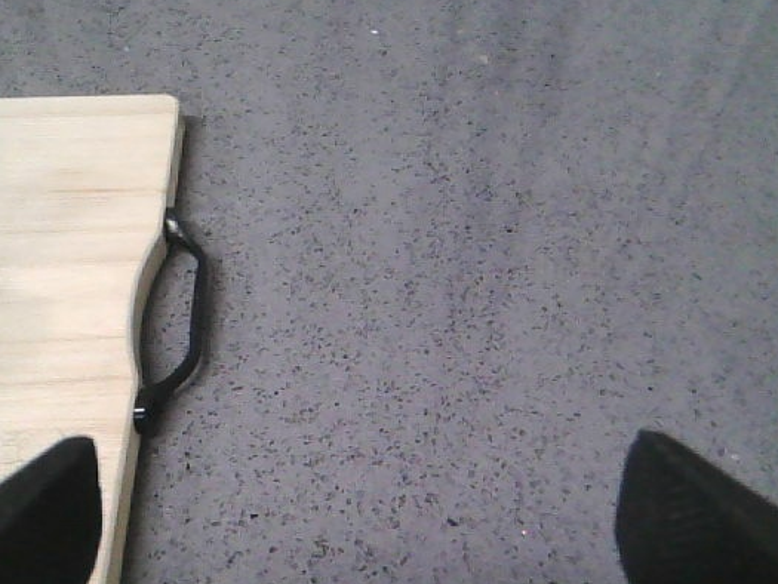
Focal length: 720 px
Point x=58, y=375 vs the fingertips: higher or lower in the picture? higher
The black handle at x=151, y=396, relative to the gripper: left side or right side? left
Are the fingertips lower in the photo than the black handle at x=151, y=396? yes
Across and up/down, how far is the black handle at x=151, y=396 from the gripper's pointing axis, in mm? left by 84, down by 67
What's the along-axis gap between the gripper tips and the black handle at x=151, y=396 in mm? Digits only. 151
